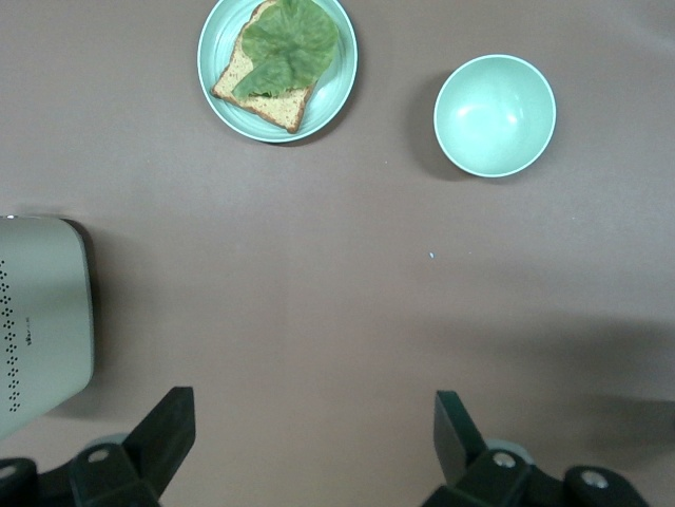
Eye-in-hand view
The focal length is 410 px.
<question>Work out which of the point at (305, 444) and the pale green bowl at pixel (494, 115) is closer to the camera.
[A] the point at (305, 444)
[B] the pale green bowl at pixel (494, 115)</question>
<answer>[B] the pale green bowl at pixel (494, 115)</answer>
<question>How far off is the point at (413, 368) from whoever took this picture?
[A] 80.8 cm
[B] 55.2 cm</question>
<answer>[B] 55.2 cm</answer>
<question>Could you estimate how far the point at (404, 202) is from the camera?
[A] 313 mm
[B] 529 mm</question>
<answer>[B] 529 mm</answer>
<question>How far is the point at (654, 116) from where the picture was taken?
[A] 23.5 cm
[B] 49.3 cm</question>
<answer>[B] 49.3 cm</answer>
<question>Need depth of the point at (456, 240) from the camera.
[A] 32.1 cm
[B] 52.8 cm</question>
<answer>[B] 52.8 cm</answer>
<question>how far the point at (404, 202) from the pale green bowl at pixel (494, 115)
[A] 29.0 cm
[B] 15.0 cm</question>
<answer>[B] 15.0 cm</answer>
